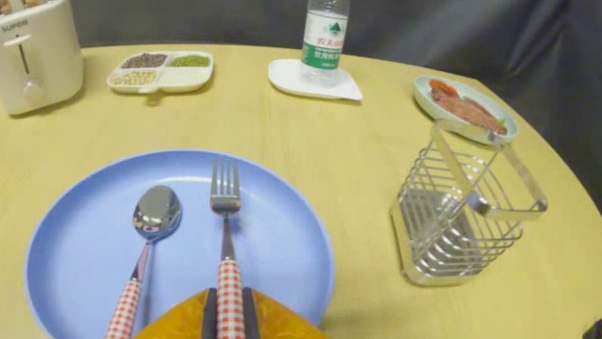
<question>Camera-to-surface at <231, 37> range?</question>
<answer>~66.1 cm.</answer>
<question>Estimate depth: the surface at <203, 179>.</question>
<answer>~26.1 cm.</answer>
<question>I need to know: is the surface at <437, 11> nearer the camera than the surface at <33, 64> is? True or false?</question>
<answer>False.</answer>
<question>camera to the surface at <255, 151> distance pls</question>
<answer>~32.6 cm.</answer>
<question>Compared with the surface at <334, 94>, is the surface at <97, 285> closer to the camera? True or false?</question>
<answer>True.</answer>
<question>Please determine how far apart the surface at <203, 179> and the surface at <255, 151> are.</question>
<answer>~8.1 cm.</answer>
